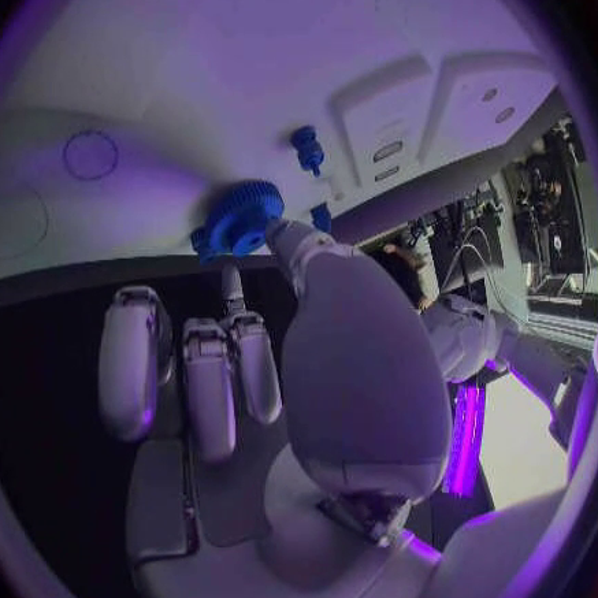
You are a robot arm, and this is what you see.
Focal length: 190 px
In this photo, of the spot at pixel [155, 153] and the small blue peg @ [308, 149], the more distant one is the small blue peg @ [308, 149].
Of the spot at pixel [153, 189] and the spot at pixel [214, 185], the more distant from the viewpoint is the spot at pixel [214, 185].
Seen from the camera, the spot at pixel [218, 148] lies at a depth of 74 mm.
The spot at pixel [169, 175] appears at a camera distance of 71 mm.
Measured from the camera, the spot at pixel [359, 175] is 145 mm away.
